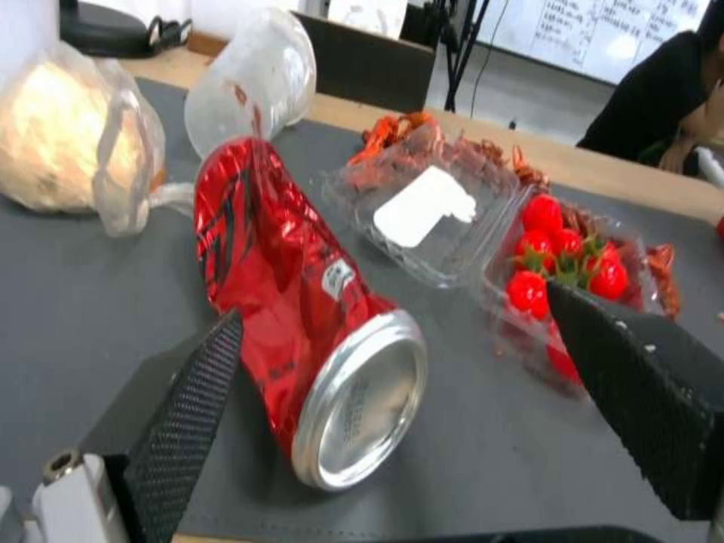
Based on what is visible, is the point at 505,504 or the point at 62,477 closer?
the point at 62,477

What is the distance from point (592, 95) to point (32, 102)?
3237mm

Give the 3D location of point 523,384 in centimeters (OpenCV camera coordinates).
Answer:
(9.1, 4.6, 20.4)

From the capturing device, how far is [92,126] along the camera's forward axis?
208mm

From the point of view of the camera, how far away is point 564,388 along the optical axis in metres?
0.210

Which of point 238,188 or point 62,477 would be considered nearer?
point 62,477

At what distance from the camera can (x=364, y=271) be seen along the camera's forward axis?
23.9 centimetres

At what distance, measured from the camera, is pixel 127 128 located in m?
0.220

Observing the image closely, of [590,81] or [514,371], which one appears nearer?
[514,371]

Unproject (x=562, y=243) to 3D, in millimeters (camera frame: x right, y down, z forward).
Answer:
(155, -18, 280)

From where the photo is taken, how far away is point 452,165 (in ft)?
1.158

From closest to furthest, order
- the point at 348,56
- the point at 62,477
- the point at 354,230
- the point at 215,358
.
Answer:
the point at 62,477, the point at 215,358, the point at 354,230, the point at 348,56

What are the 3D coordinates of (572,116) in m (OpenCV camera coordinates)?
(1.597, -0.897, 2.740)

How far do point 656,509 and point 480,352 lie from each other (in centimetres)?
9.4

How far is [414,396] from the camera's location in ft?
0.450

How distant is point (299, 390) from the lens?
0.398 ft

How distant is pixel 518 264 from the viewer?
0.260m

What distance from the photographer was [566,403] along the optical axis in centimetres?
20.3

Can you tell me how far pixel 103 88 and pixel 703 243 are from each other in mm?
637

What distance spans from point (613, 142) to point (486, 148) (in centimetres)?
165.2

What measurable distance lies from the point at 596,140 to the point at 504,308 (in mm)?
1953

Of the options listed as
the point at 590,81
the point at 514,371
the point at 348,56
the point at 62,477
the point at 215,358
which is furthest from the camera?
the point at 590,81

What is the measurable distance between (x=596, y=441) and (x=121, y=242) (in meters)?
0.277
